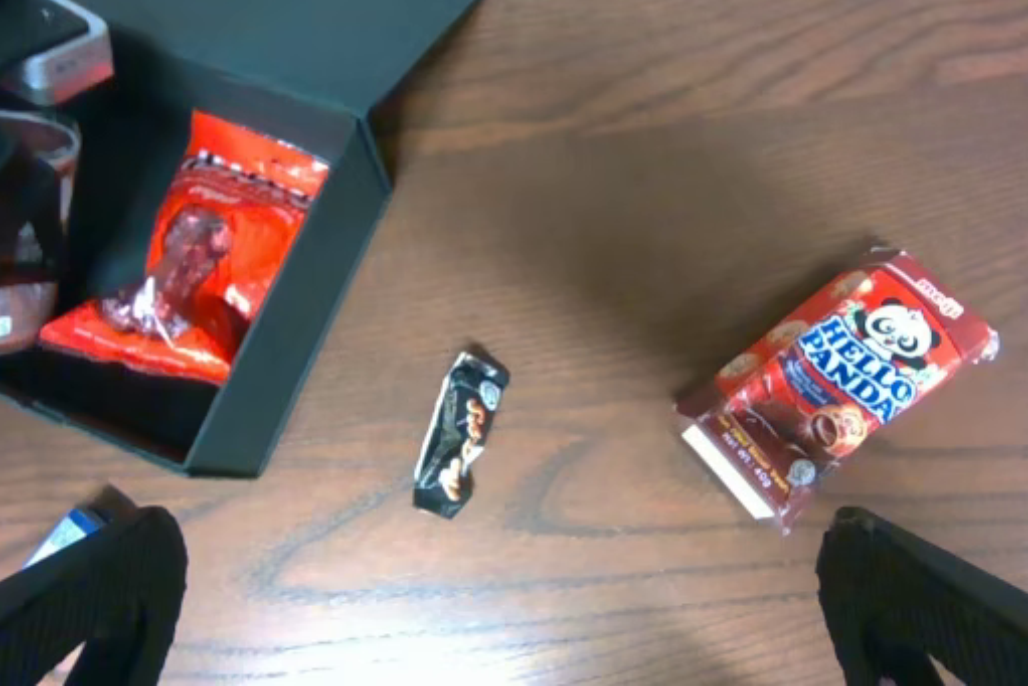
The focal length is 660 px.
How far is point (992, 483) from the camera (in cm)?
33.9
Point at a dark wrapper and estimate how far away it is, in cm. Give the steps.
Position in the image: (475, 383)
Edge pixels: (434, 512), (483, 358)
Apparent size = √((483 − 434)² + (512 − 358)²) = 162 px
True size ≈ 8.2 cm
Distance = focal length × true size ÷ apparent size = 660 × 8.2 ÷ 162 = 33.4 cm
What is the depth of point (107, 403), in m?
0.355
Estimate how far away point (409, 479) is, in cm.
34.5
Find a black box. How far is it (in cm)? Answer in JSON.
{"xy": [266, 43], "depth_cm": 32.6}
